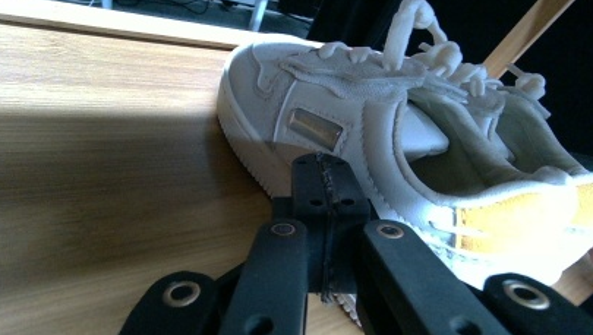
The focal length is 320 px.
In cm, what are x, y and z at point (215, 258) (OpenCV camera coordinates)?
(-2.8, 3.2, 11.1)

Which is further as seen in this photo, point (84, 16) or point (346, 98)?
point (84, 16)

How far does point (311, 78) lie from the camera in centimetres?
11.9

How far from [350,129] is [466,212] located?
0.167 feet

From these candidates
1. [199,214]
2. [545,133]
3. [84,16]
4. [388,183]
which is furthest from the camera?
[84,16]

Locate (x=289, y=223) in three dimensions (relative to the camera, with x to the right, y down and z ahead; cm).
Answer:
(-0.2, 1.3, 7.3)

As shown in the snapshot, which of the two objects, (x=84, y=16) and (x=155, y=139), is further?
(x=84, y=16)

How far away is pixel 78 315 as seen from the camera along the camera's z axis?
0.084m

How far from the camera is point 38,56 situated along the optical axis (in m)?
0.138

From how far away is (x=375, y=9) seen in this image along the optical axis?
4.866ft

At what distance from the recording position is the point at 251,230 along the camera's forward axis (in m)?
0.124

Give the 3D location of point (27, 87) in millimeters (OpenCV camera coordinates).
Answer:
(-110, -33, 126)

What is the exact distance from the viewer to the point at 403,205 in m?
0.095

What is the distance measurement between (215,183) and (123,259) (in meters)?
0.045

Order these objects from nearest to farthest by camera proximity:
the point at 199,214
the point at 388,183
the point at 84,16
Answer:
the point at 388,183
the point at 199,214
the point at 84,16

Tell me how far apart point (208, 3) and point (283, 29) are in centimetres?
52.5

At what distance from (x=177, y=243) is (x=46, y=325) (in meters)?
0.040

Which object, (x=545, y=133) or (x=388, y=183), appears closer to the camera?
(x=388, y=183)

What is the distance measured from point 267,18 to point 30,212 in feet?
7.851

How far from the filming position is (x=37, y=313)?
82mm

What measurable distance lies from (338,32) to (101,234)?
1.649m

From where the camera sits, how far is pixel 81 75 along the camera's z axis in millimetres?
141

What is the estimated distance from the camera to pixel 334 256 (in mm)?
79
